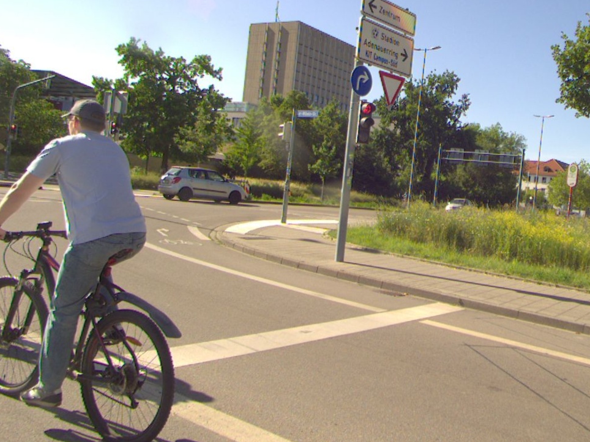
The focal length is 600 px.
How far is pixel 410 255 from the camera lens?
1362 cm

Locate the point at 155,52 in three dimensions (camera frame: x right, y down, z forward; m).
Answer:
(-11.63, -13.88, 54.24)

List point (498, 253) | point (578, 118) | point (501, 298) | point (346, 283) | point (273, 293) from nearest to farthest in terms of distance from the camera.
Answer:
1. point (273, 293)
2. point (501, 298)
3. point (346, 283)
4. point (498, 253)
5. point (578, 118)

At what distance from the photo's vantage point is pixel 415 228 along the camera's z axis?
15518 mm

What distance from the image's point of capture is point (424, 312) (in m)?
8.57

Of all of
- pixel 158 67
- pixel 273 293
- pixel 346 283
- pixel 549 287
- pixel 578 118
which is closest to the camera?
pixel 273 293

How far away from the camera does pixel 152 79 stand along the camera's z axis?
5670 cm

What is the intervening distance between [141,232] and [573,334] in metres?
6.61

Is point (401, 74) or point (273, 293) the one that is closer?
point (273, 293)

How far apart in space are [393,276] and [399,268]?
107 cm

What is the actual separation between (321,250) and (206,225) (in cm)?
491

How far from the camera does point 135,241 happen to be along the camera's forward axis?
11.5 feet

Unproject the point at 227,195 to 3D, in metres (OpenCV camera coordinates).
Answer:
(-3.01, -1.16, 28.95)

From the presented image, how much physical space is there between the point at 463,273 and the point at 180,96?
44.9 m

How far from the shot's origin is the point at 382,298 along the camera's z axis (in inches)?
368

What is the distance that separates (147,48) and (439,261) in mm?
47827

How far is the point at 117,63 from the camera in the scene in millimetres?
54705

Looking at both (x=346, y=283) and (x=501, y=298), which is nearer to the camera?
(x=501, y=298)

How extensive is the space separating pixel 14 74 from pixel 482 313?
40.7m

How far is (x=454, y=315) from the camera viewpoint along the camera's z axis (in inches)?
334

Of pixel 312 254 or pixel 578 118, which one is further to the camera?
pixel 578 118

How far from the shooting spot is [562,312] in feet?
29.2

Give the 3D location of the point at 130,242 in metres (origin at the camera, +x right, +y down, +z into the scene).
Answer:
(-0.87, 0.11, 3.51)
